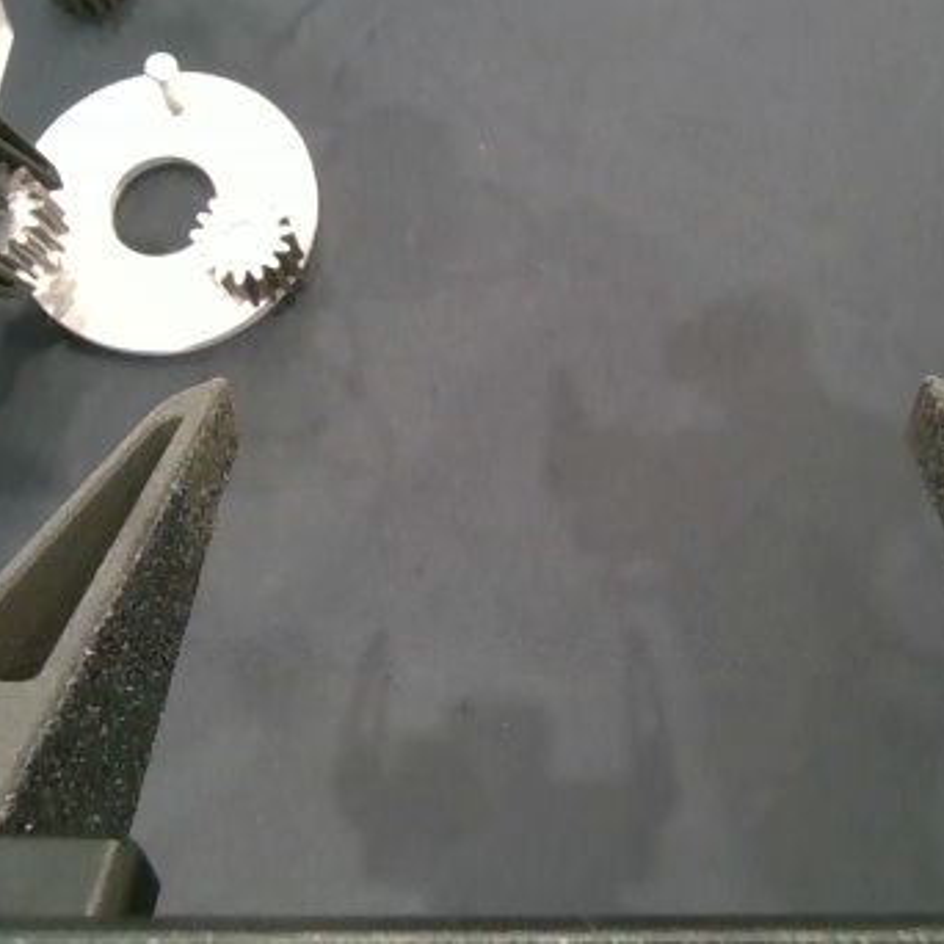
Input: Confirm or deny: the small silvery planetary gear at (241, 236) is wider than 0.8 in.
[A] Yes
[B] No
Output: [A]
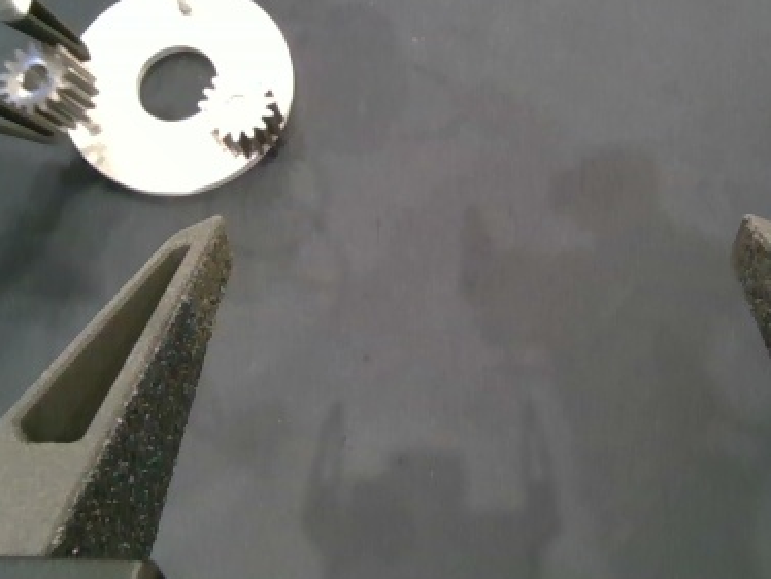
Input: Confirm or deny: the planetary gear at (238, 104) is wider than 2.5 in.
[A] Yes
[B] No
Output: [B]
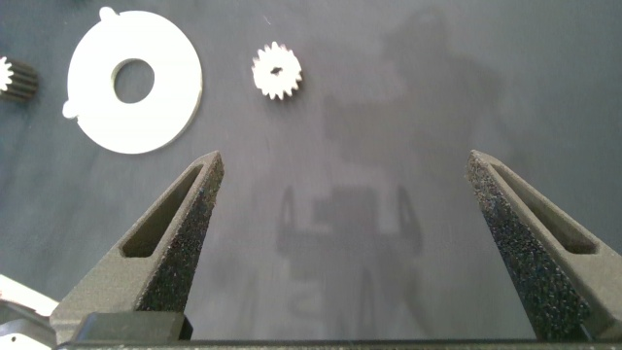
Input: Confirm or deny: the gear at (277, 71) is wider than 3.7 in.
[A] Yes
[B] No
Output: [B]
